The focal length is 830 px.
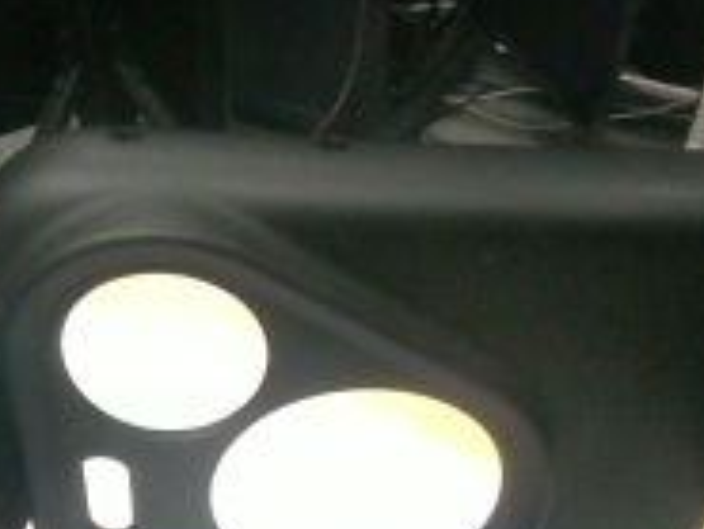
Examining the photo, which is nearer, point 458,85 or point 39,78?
point 39,78

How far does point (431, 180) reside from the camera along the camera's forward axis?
7.1cm

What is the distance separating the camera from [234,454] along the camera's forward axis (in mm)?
80

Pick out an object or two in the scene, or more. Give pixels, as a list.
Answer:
- black phone case (397,477)

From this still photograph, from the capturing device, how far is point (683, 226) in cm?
7.3

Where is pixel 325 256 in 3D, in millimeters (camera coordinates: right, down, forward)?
(-2, -1, 70)

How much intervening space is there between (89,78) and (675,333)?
1.513 metres

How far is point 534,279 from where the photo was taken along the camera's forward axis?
0.073m

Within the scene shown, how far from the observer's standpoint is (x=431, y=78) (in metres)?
1.834

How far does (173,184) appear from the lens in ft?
0.225

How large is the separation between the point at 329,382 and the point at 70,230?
0.026 m

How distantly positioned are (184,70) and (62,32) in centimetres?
22.2

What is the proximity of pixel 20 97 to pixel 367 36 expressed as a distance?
2.075 ft

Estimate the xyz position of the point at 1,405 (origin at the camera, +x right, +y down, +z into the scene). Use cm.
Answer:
(-3.5, 1.4, 8.0)

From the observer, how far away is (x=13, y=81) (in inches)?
57.15

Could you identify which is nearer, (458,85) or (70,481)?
(70,481)

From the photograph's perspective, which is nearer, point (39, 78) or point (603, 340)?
point (603, 340)

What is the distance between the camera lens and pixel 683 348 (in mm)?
78
